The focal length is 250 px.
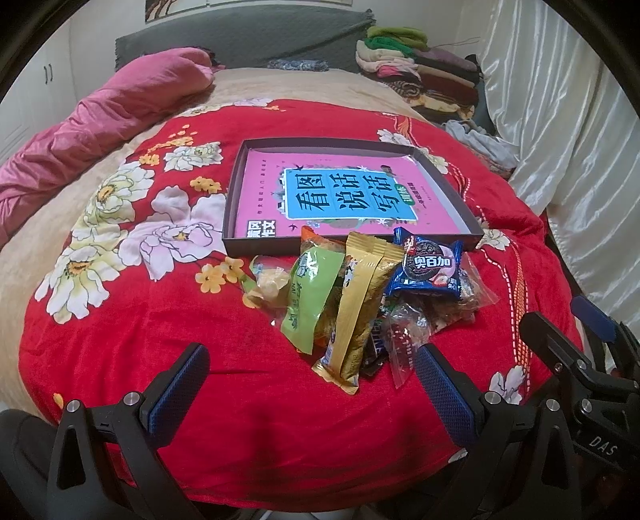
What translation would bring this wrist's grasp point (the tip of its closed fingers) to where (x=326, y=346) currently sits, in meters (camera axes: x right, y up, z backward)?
(0.009, -0.022, -0.057)

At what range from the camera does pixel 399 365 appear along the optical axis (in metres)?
0.170

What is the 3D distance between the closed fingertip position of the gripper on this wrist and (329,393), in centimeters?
7.1

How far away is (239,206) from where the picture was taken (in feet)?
0.912

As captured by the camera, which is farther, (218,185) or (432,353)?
(218,185)

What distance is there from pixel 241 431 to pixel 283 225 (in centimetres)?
20.7

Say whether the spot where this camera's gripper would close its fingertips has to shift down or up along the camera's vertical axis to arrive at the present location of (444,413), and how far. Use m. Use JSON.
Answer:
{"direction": "down", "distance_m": 0.018}

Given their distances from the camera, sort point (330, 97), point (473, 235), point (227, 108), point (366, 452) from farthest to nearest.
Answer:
point (330, 97) → point (227, 108) → point (473, 235) → point (366, 452)

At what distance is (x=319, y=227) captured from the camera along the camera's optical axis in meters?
0.270

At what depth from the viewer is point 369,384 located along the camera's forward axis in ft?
0.585

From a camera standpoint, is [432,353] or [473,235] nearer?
[432,353]

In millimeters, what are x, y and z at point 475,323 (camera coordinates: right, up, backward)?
(167, -51, -215)

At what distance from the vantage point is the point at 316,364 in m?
0.184

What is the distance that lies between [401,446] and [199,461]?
154mm

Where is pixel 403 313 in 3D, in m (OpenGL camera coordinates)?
(0.075, -0.034, -0.199)

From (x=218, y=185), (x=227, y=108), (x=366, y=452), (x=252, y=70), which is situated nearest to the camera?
(x=366, y=452)

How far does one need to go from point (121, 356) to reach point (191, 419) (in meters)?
0.093

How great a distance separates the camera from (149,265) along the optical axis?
20.6 cm

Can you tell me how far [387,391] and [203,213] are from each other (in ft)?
0.896

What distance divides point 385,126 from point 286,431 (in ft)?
2.113

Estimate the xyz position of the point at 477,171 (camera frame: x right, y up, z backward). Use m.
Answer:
(0.348, 0.220, -0.413)

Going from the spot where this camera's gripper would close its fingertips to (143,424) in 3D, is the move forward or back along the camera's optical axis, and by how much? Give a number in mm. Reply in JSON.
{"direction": "back", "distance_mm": 78}

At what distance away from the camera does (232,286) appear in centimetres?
20.8

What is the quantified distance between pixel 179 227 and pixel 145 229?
0.162 ft

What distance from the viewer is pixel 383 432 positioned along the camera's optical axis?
6.17 inches

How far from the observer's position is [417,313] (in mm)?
195

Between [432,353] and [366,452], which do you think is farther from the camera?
[366,452]
